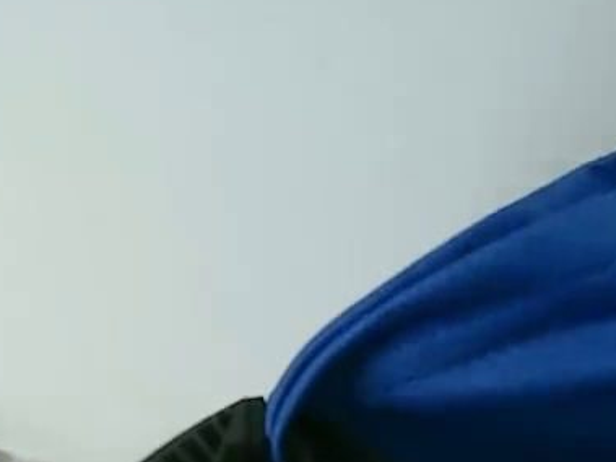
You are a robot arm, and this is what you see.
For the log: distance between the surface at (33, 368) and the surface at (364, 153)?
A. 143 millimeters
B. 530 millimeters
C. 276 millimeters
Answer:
C. 276 millimeters
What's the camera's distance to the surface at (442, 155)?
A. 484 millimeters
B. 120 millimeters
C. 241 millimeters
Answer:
A. 484 millimeters
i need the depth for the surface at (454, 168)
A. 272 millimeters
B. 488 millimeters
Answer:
B. 488 millimeters
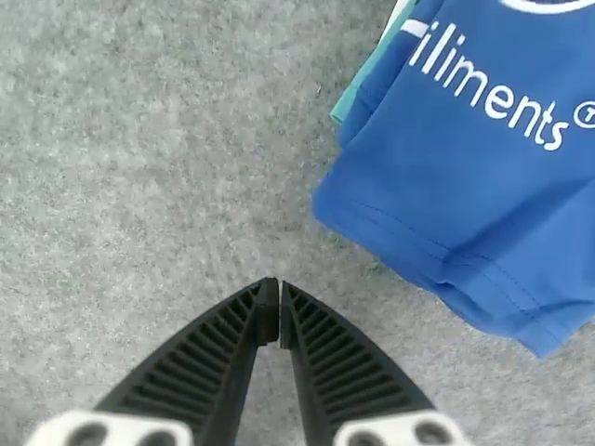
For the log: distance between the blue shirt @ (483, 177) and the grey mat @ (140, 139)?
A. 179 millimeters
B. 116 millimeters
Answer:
A. 179 millimeters
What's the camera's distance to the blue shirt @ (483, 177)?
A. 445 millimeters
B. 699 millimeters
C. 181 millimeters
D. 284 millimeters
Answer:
C. 181 millimeters
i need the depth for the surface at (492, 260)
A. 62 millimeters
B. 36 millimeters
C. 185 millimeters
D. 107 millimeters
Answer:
C. 185 millimeters
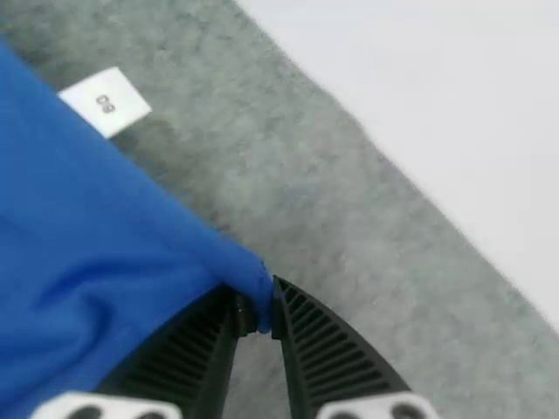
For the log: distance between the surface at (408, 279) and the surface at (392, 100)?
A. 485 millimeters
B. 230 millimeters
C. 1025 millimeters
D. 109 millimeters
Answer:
D. 109 millimeters
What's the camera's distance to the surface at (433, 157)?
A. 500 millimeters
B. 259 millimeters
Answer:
B. 259 millimeters
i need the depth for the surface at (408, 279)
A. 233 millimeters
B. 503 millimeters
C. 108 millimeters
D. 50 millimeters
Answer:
A. 233 millimeters
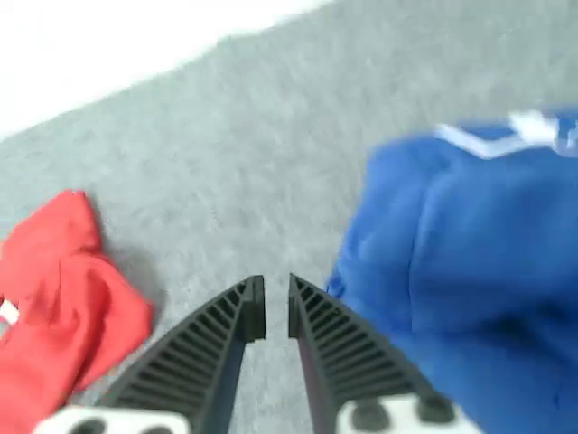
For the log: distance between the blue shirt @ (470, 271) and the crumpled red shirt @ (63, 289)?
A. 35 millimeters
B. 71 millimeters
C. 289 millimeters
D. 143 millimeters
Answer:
C. 289 millimeters
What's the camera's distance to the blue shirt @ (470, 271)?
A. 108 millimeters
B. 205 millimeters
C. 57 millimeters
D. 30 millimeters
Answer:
B. 205 millimeters
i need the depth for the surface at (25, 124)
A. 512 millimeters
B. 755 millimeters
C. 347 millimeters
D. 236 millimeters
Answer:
A. 512 millimeters
